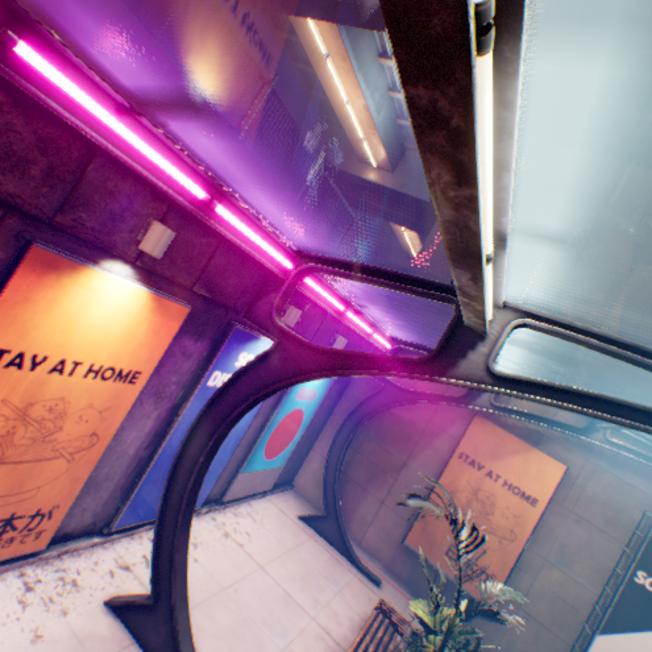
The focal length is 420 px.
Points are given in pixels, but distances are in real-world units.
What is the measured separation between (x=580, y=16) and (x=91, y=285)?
359 inches

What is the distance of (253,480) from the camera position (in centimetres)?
1202

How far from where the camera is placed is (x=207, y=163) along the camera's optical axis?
5791mm

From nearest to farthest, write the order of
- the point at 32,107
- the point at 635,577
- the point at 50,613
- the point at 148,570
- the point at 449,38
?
the point at 449,38
the point at 32,107
the point at 50,613
the point at 148,570
the point at 635,577

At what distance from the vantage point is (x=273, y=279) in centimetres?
701

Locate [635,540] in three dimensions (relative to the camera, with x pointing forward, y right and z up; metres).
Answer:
(11.60, 8.20, -5.65)

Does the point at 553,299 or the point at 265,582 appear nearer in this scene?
the point at 265,582

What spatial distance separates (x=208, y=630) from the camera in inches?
291

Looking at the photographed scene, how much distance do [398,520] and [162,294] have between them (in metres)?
11.1

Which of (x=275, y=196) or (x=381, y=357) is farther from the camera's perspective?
(x=275, y=196)

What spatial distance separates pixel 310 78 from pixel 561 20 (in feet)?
49.3

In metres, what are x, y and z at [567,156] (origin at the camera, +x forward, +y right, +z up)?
(14.32, 8.29, 5.89)

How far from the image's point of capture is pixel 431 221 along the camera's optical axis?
20918 mm

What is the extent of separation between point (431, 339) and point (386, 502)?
218 inches

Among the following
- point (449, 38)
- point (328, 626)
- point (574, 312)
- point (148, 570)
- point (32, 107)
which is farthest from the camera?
point (574, 312)

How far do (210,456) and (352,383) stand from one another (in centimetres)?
893

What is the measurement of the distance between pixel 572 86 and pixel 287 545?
51.3ft

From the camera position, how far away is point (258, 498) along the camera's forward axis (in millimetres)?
12955

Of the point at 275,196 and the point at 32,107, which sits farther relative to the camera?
the point at 275,196

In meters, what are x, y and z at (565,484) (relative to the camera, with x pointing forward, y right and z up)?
(12.41, 6.85, -4.48)

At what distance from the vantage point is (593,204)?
1370 cm

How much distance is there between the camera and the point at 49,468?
5.96 m

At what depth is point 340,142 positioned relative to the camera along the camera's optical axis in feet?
72.7
